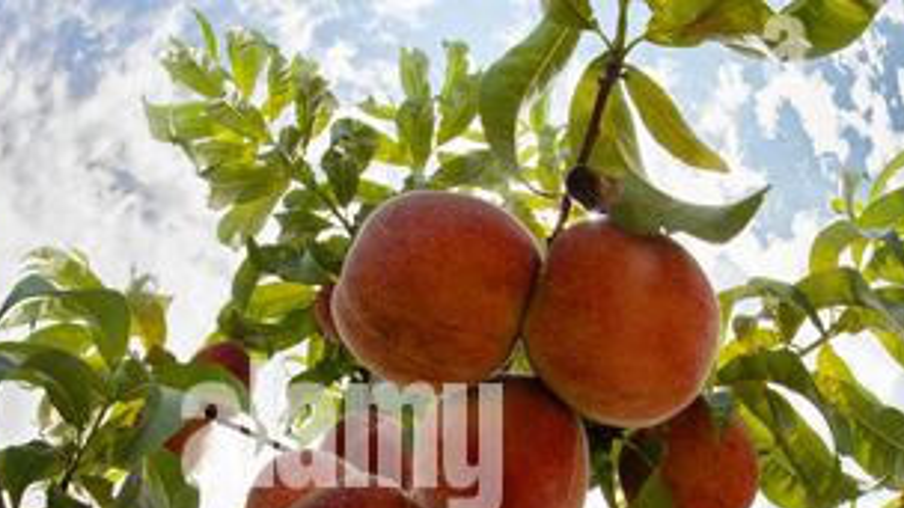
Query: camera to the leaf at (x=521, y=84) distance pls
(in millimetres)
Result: Around 730 millimetres.
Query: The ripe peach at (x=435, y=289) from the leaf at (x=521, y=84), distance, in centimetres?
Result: Around 9.2 centimetres.
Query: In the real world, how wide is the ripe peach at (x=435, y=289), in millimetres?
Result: Around 73 millimetres.
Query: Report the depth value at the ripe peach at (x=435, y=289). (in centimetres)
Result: Around 70.0 centimetres.
